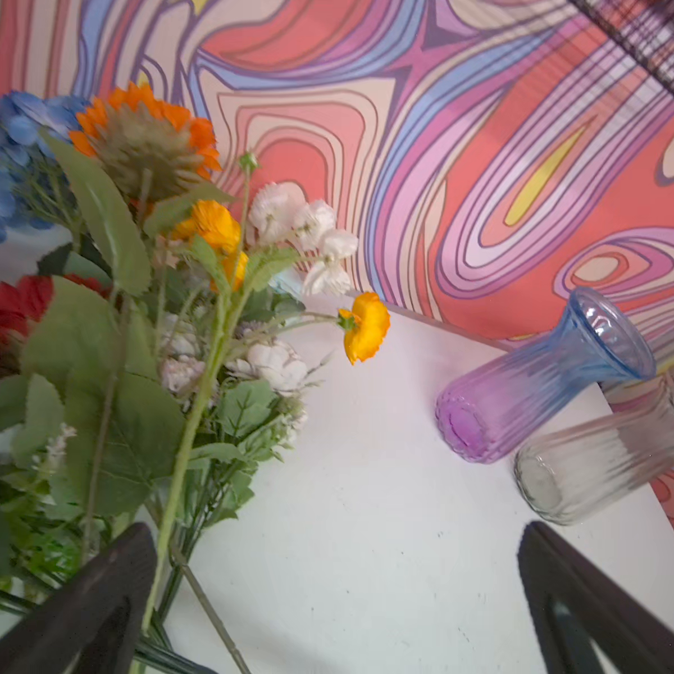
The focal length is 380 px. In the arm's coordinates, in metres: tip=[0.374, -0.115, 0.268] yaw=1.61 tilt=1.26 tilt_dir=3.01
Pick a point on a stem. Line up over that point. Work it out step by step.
Stem: pixel (124, 319)
Going straight down, the gripper lands at: (164, 651)
Error right in the image ~ -0.086 m
Error up in the image ~ 0.146 m
Image right, in the arm's axes = (cos(yaw), sin(yaw)) = (cos(1.61), sin(1.61)) = (-0.039, 0.999)
Image up, in the arm's axes = (-sin(yaw), cos(yaw)) = (-0.999, -0.039)
Move = error right * image right + error up * image up = -0.086 * (-0.039, 0.999) + 0.146 * (-0.999, -0.039) = (-0.142, -0.092) m
New position = tip + move = (0.374, -0.115) + (-0.142, -0.092) = (0.232, -0.207) m
Distance to move = sqrt((-0.142)**2 + (-0.092)**2) = 0.169 m
Already lined up (within 0.02 m)? 0.169 >= 0.02, so no
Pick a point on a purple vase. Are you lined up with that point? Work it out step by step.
Purple vase: pixel (506, 396)
Going straight down, the gripper lands at: (164, 651)
Error right in the image ~ 0.288 m
Error up in the image ~ 0.208 m
Image right, in the arm's axes = (cos(yaw), sin(yaw)) = (cos(1.61), sin(1.61)) = (-0.039, 0.999)
Image up, in the arm's axes = (-sin(yaw), cos(yaw)) = (-0.999, -0.039)
Move = error right * image right + error up * image up = 0.288 * (-0.039, 0.999) + 0.208 * (-0.999, -0.039) = (-0.219, 0.280) m
New position = tip + move = (0.374, -0.115) + (-0.219, 0.280) = (0.155, 0.165) m
Distance to move = sqrt((-0.219)**2 + 0.280**2) = 0.355 m
Lined up (within 0.02 m)? 0.355 >= 0.02, so no
